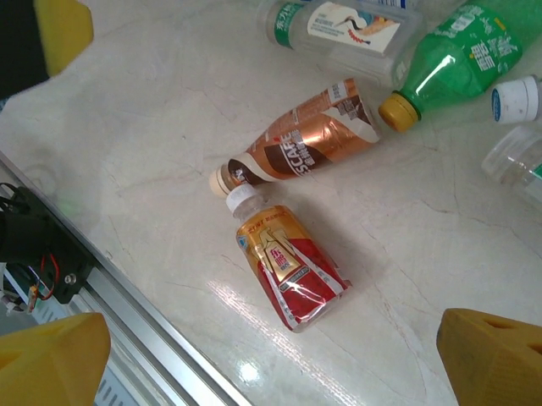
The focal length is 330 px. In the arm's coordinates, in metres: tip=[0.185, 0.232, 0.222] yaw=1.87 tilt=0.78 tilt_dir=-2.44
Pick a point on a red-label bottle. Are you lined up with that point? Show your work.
Red-label bottle: pixel (288, 266)
Where the gripper would land, going straight down: (359, 300)
Offset right in the picture ≈ -0.044 m
Offset up in the picture ≈ 0.026 m
Picture right, in the arm's axes = (cos(yaw), sin(yaw)) = (cos(1.87), sin(1.87)) = (-0.295, 0.956)
Picture up, in the arm's axes = (-sin(yaw), cos(yaw)) = (-0.956, -0.295)
Move = offset right × picture right + offset up × picture up = -0.044 × (-0.295, 0.956) + 0.026 × (-0.956, -0.295) = (-0.012, -0.050) m
New position = tip + move = (0.185, 0.232) + (-0.012, -0.050) = (0.173, 0.182) m
Length of the move = √((-0.012)² + (-0.050)²) = 0.051 m
Lined up (within 0.02 m)? 0.051 ≥ 0.02, so no
